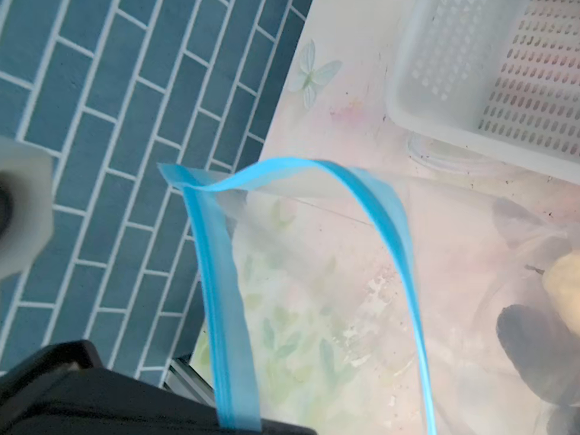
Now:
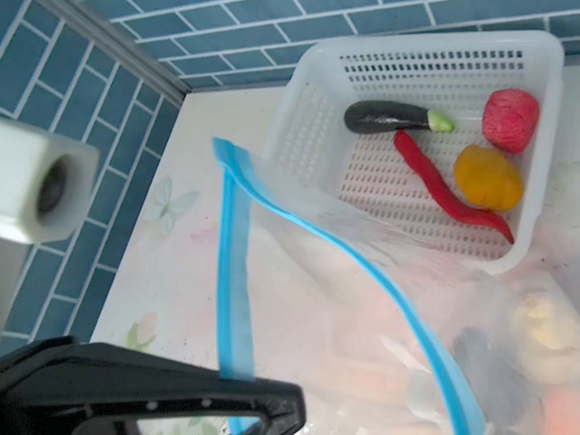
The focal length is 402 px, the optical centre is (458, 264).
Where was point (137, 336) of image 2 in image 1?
[279, 213]
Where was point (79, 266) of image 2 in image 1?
[234, 132]
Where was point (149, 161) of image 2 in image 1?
[295, 23]
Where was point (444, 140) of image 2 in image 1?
out of view
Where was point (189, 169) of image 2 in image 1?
[331, 37]
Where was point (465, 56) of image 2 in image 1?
out of view
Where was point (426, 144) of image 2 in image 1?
out of view
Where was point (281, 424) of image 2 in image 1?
moved
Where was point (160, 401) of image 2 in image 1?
moved
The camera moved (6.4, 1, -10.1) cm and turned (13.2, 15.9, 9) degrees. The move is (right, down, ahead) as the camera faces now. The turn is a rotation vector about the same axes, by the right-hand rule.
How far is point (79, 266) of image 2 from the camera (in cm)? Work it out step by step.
In image 1: (234, 132)
Lens distortion: small, but non-square pixels can throw off triangulation
Estimated depth ≈ 66.3 cm
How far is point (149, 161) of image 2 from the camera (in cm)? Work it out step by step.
In image 1: (295, 23)
Lens distortion: small, but non-square pixels can throw off triangulation
Estimated depth ≈ 75.6 cm
